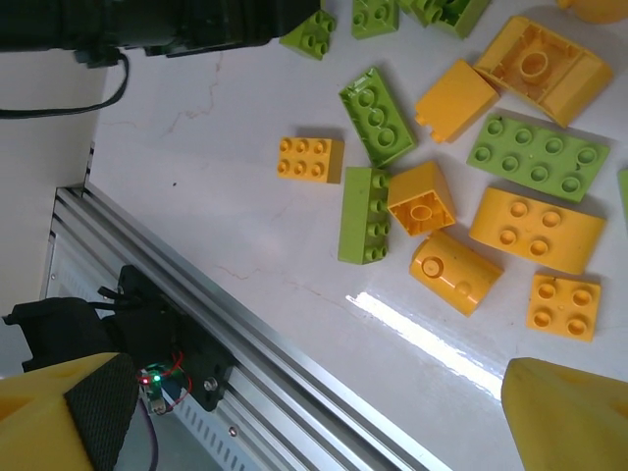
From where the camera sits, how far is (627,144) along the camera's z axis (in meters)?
0.20

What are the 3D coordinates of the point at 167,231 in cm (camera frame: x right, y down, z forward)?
(-16.0, -0.5, 42.4)

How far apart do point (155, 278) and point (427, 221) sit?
32.6 centimetres

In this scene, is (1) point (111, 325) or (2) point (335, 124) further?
(1) point (111, 325)

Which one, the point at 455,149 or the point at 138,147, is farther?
the point at 138,147

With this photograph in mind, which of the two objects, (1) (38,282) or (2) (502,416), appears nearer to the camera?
(2) (502,416)

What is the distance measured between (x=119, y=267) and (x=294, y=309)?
11.00 inches

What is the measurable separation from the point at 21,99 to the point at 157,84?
214mm

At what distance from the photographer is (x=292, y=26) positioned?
7.93 inches

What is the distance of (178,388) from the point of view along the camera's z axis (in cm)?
41.3

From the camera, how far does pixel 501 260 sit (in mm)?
233

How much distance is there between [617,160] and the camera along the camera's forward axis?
0.20 metres

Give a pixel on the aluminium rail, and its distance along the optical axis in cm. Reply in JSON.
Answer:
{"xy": [294, 363], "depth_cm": 33.7}

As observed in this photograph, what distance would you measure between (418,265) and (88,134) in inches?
21.70

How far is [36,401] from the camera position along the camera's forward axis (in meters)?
0.07

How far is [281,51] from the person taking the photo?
0.32 metres

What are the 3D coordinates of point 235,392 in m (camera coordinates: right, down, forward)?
(-0.076, 0.156, 0.380)

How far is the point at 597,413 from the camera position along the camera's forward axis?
0.211ft
